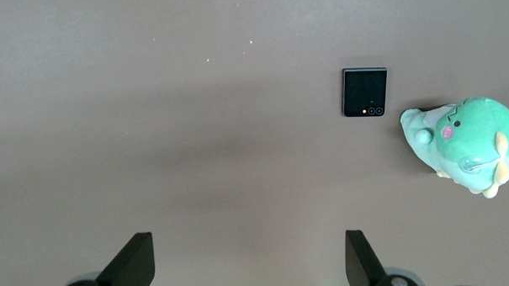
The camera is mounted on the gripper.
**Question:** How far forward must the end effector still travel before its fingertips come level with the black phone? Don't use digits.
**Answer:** Forty centimetres

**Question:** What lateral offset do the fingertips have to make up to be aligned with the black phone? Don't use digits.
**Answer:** Seventeen centimetres right

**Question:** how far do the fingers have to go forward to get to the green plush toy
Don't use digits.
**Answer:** Twenty-four centimetres

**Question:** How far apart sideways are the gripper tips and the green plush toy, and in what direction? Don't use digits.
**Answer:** Twenty-seven centimetres right

